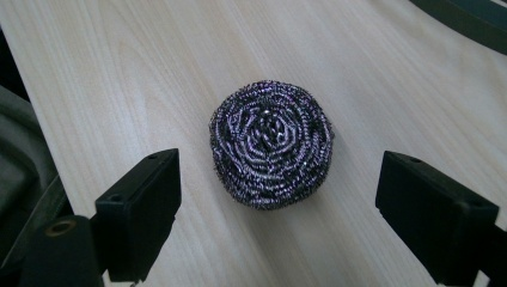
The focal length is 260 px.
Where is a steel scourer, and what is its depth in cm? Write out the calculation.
Position in the image: (272, 142)
Opposite edges: (238, 89), (303, 198)
Size in the image = sqrt((303 - 238)**2 + (198 - 89)**2) = 127 px
Actual size ~ 5.8 cm
Distance from the camera = focal length * actual size / size in the image = 260 * 5.8 / 127 = 11.9 cm
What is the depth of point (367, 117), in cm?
15.0
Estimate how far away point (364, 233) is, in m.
0.139
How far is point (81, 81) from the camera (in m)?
0.165
